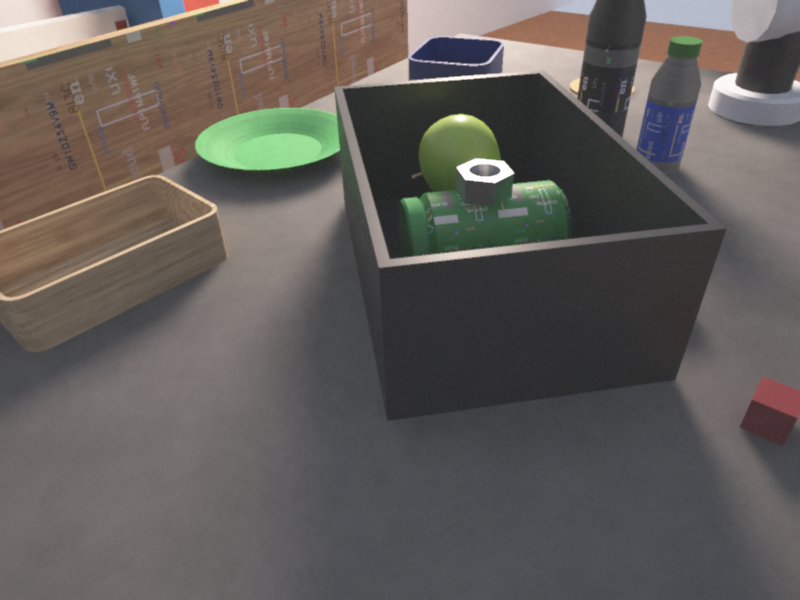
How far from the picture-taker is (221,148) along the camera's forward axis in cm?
73.6

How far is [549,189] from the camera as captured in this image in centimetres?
49.5

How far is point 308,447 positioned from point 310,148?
452mm

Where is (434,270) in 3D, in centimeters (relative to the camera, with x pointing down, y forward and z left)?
(-1.6, 33.8, -1.9)

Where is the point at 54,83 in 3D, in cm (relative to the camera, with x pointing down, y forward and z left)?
(-24.4, 70.1, 39.0)

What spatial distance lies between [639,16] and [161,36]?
0.57 m

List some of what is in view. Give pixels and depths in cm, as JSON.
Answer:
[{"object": "plate", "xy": [271, 140], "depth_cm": 76.6}, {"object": "tray", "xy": [96, 240], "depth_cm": 57.6}]

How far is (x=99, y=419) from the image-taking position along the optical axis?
16.15 inches

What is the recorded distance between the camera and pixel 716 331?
46.5 centimetres

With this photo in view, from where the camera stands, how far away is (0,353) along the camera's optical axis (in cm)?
46.6

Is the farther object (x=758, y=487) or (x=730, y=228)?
(x=730, y=228)

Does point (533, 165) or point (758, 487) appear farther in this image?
point (533, 165)

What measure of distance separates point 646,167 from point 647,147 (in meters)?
0.28

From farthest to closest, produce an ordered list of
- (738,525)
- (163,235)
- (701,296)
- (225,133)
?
(225,133), (163,235), (701,296), (738,525)

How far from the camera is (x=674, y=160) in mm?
664

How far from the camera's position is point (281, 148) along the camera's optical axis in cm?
74.6

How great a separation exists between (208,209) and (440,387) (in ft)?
0.93

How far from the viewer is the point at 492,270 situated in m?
0.34
